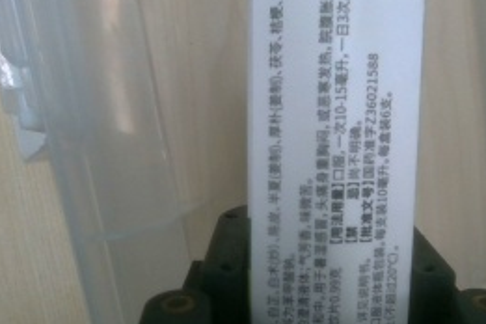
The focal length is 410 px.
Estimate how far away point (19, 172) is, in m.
0.203
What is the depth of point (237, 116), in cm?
20.4
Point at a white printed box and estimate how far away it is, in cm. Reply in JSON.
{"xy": [332, 174], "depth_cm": 6.8}
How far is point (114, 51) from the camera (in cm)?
19.7
